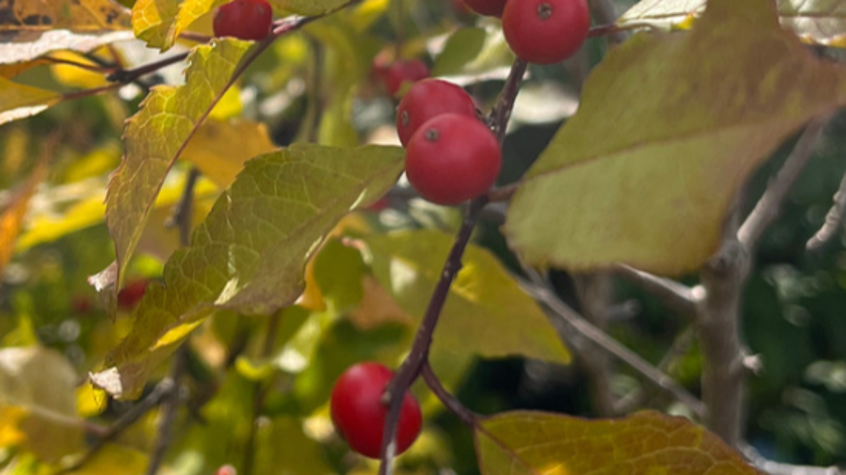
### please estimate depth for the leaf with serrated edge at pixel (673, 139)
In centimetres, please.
10.6 centimeters.

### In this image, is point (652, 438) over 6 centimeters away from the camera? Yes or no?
Yes.

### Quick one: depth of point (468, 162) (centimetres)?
11.7 centimeters.

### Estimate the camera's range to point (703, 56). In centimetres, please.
10.5 centimeters.

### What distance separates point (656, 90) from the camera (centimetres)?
10.9 centimeters.

